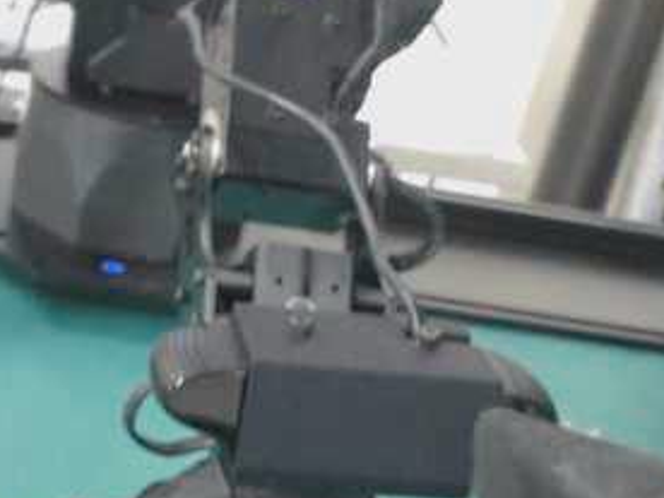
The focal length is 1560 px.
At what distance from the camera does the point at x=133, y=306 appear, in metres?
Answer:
approximately 0.792 metres
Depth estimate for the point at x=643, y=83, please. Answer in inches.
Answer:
approximately 101.6 inches
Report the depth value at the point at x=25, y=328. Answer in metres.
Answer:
approximately 0.763 metres
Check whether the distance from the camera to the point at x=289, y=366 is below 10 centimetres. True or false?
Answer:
false
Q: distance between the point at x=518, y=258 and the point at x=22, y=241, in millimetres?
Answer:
approximately 330 millimetres
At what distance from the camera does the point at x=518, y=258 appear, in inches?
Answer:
approximately 38.6 inches
